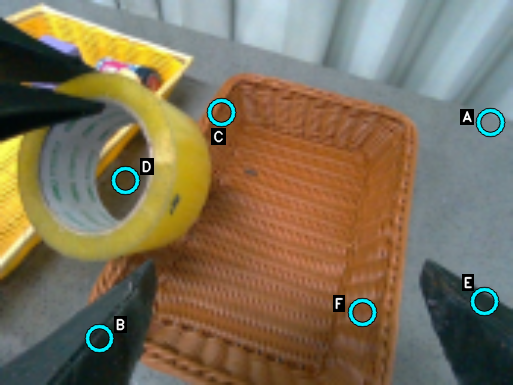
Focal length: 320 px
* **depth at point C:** 39 cm.
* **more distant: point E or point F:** Point F.
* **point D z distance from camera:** 39 cm.
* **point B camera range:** 7 cm.
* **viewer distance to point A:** 49 cm.
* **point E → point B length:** 9 cm.
